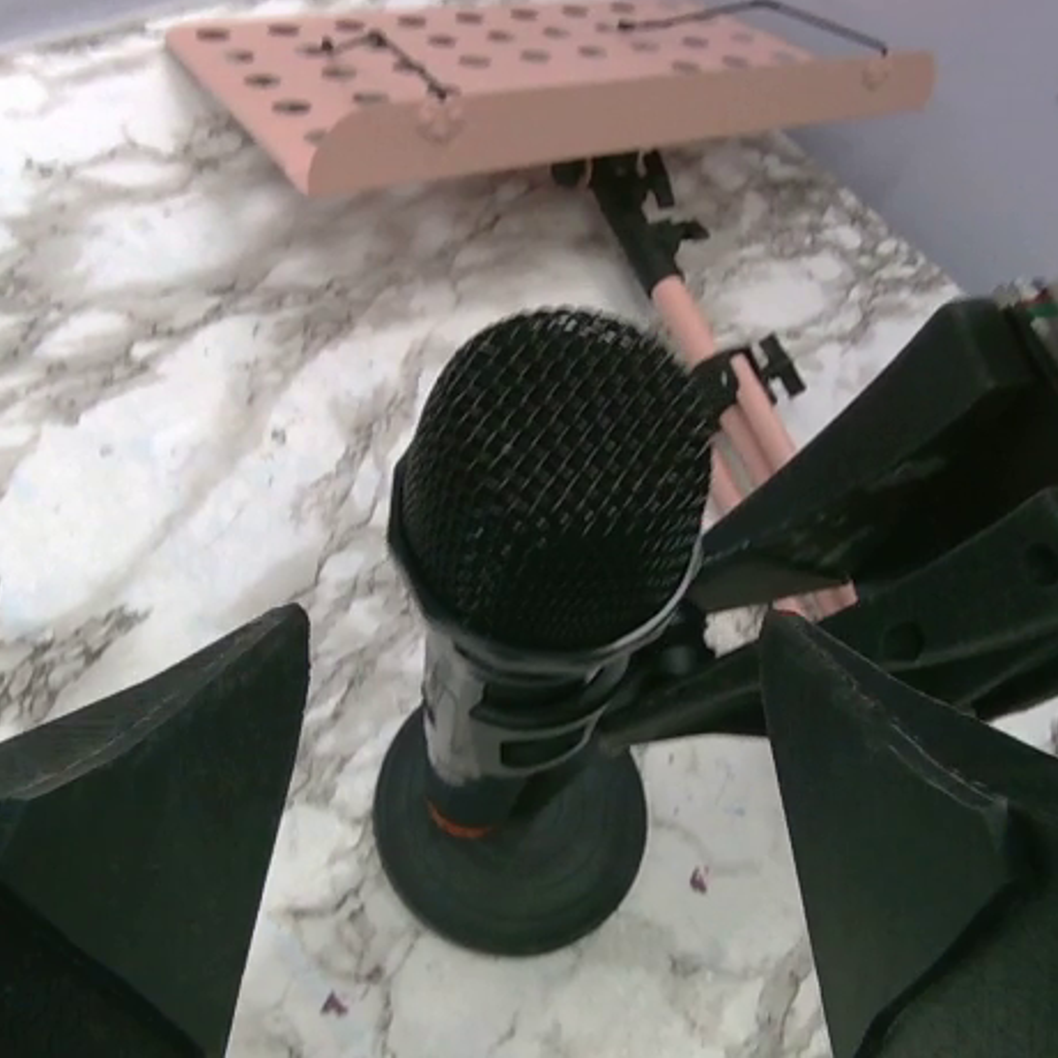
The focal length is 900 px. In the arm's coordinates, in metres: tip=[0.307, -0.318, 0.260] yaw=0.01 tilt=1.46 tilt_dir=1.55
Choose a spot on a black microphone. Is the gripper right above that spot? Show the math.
Black microphone: pixel (553, 472)
Where the gripper would land: (532, 631)
Error right in the image ~ -0.007 m (as if seen from straight overhead; perspective puts the point's pixel right of the landing spot)
Error up in the image ~ 0.003 m
Image right, in the arm's axes = (cos(yaw), sin(yaw)) = (cos(0.01), sin(0.01)) = (1.000, 0.010)
Image up, in the arm's axes = (-sin(yaw), cos(yaw)) = (-0.010, 1.000)
Move = error right * image right + error up * image up = -0.007 * (1.000, 0.010) + 0.003 * (-0.010, 1.000) = (-0.007, 0.003) m
New position = tip + move = (0.307, -0.318) + (-0.007, 0.003) = (0.300, -0.315) m
Distance to move = sqrt((-0.007)**2 + 0.003**2) = 0.008 m
Lined up (within 0.02 m)? 0.008 < 0.02, so yes
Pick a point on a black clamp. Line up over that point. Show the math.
Black clamp: pixel (716, 378)
Where the gripper would land: (532, 631)
Error right in the image ~ 0.135 m
Error up in the image ~ 0.246 m
Image right, in the arm's axes = (cos(yaw), sin(yaw)) = (cos(0.01), sin(0.01)) = (1.000, 0.010)
Image up, in the arm's axes = (-sin(yaw), cos(yaw)) = (-0.010, 1.000)
Move = error right * image right + error up * image up = 0.135 * (1.000, 0.010) + 0.246 * (-0.010, 1.000) = (0.133, 0.247) m
New position = tip + move = (0.307, -0.318) + (0.133, 0.247) = (0.440, -0.071) m
Distance to move = sqrt(0.133**2 + 0.247**2) = 0.281 m
Lined up before the move (within 0.02 m)? 0.281 >= 0.02, so no
